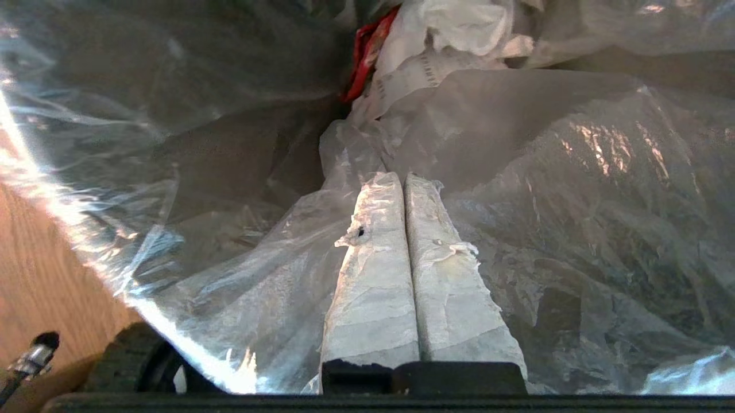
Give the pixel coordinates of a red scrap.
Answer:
[367,51]

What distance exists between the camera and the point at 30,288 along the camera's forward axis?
502mm

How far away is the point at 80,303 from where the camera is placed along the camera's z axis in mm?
510

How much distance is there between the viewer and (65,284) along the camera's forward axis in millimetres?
498

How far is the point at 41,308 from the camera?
514 mm

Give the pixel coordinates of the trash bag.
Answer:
(573, 189)

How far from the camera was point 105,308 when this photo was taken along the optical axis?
1.700 feet
